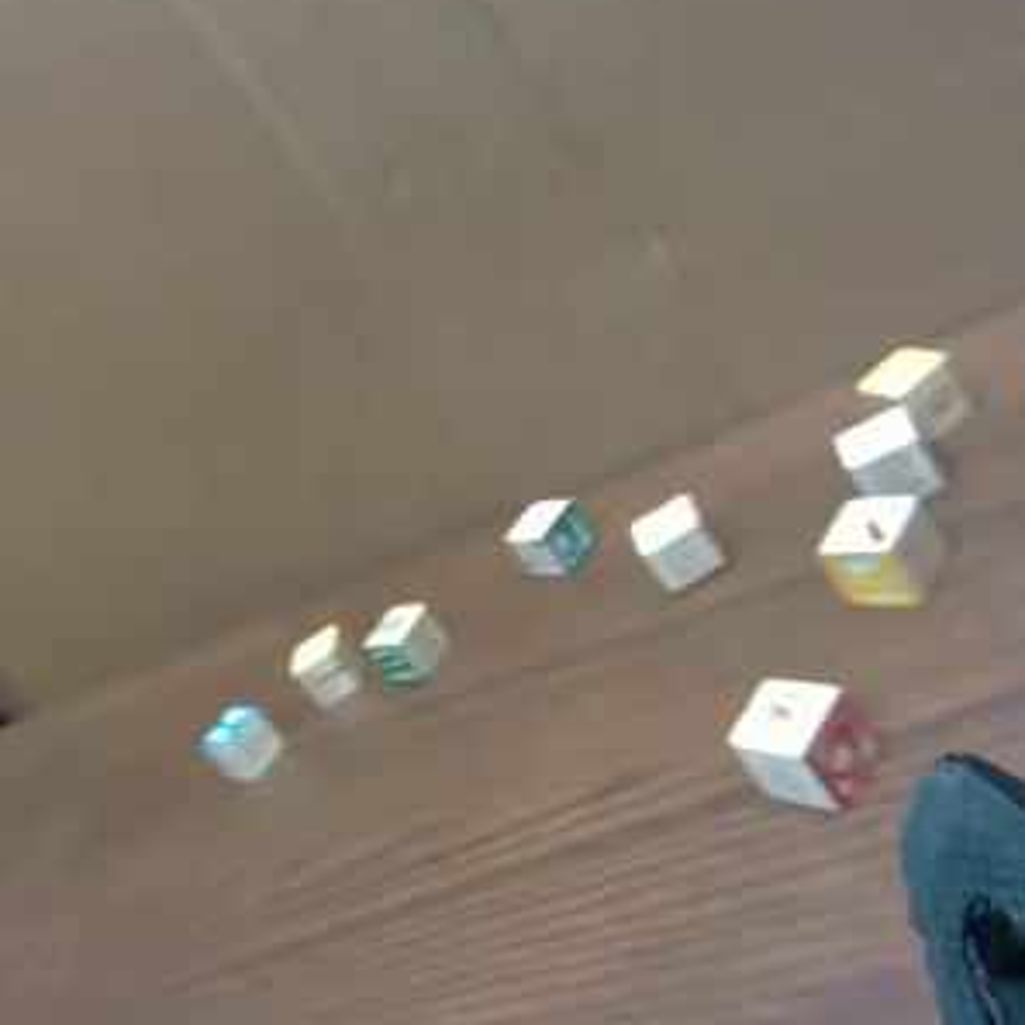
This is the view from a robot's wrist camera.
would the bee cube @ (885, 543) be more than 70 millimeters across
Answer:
no
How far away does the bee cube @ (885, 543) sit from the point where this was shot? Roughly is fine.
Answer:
Close to 416 millimeters.
